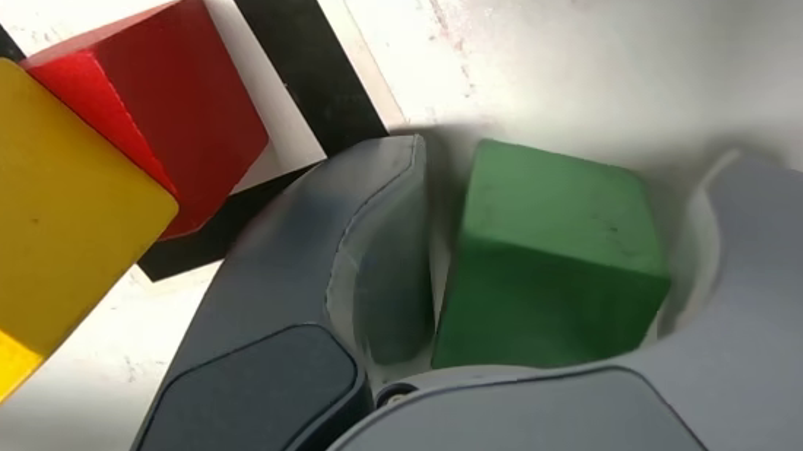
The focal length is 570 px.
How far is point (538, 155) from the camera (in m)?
0.134
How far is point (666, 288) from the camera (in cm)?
10.3
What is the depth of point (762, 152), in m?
0.129
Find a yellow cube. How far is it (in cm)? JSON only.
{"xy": [44, 210], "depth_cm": 9.0}
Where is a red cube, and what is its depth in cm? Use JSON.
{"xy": [177, 123], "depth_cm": 11.5}
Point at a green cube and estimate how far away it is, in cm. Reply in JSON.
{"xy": [548, 260], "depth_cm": 10.4}
